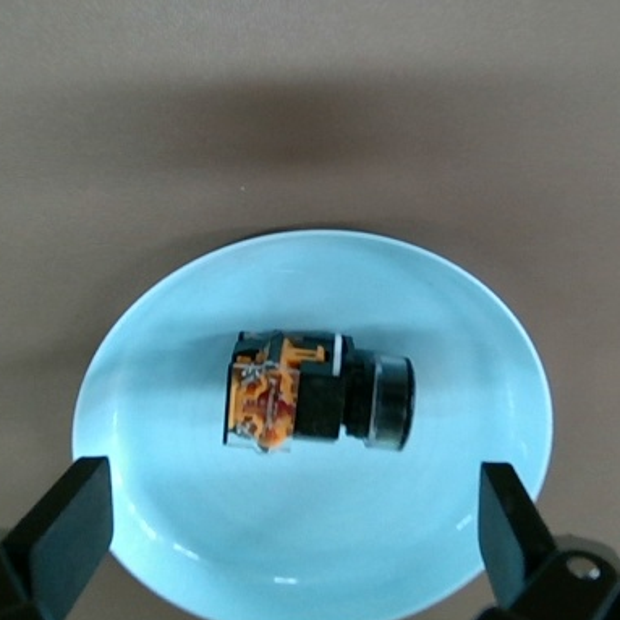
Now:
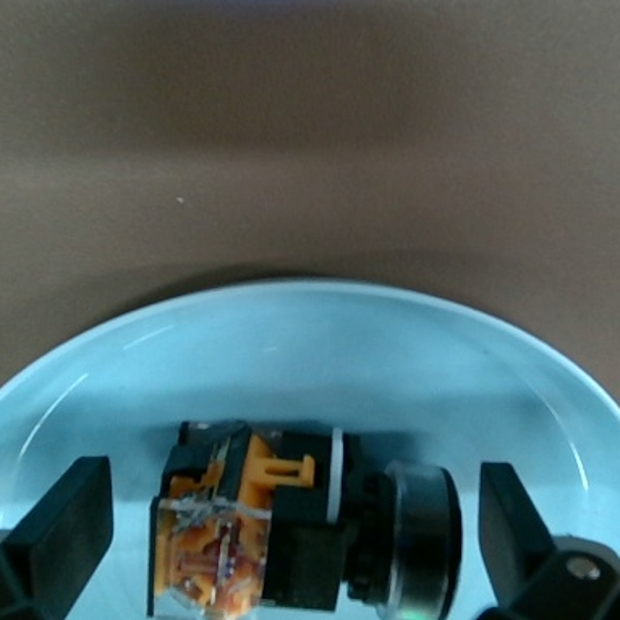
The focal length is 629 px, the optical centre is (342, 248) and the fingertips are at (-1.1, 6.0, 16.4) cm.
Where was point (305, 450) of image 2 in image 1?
[318, 342]
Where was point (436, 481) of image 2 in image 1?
[400, 365]
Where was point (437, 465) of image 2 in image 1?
[402, 355]
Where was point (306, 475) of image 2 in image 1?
[319, 356]
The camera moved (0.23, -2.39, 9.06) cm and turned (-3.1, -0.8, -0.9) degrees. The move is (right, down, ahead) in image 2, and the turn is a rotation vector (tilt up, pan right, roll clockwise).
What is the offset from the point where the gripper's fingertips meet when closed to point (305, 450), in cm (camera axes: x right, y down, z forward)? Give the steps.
Same point in image 1: (318, 342)
Lens distortion: small
With the camera's turn undone = (318, 342) rotated by (3.1, 0.8, 0.9) degrees = (326, 307)
Shift in y = 307 - 450 = -143 px
Pixels from centre = 307 - 248 = 59 px
Depth = (focal length · move down - pixels from centre · move ahead) / shift = (629 · (-2.39) - 59 · 9.06) / (-143) = (-1503.31 - 534.54) / (-143) = -2037.85 / (-143) = 14.3 cm
Right of the camera = (x - centre x) · depth / focal length = (305 - 342) · 14.3 / 629 = -0.8 cm
Down from the camera = (y - centre y) · depth / focal length = (450 - 248) · 14.3 / 629 = 4.6 cm
Offset = (right, down, depth) - fingertips = (-0.8, 4.6, 14.3) - (-1.1, 6.0, 16.4) = (0.3, -1.4, -2.1) cm
Would the fingertips close on that exact spot? maybe
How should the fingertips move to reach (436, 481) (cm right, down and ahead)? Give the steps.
Same point in image 1: (400, 365)
Lens distortion: small
With the camera's turn undone = (400, 365) rotated by (3.1, 0.8, 0.9) degrees = (407, 331)
Shift in y = 331 - 481 = -150 px
Pixels from centre = 331 - 248 = 83 px
Depth = (focal length · move down - pixels from centre · move ahead) / shift = (629 · (-2.39) - 83 · 9.06) / (-150) = (-1503.31 - 751.98) / (-150) = -2255.29 / (-150) = 15.0 cm
Right of the camera = (x - centre x) · depth / focal length = (436 - 342) · 15.0 / 629 = 2.2 cm
Down from the camera = (y - centre y) · depth / focal length = (481 - 248) · 15.0 / 629 = 5.6 cm
Offset = (right, down, depth) - fingertips = (2.2, 5.6, 15.0) - (-1.1, 6.0, 16.4) = (3.3, -0.4, -1.4) cm
Would the fingertips close on that exact spot? maybe
